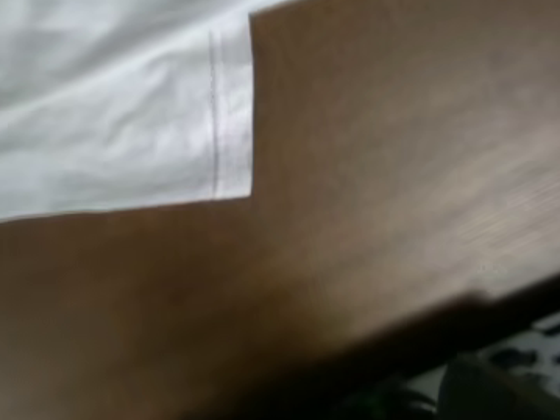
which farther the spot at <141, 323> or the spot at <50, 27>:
spot at <141, 323>
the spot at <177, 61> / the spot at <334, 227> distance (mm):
123
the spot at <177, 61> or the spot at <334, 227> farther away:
spot at <334, 227>
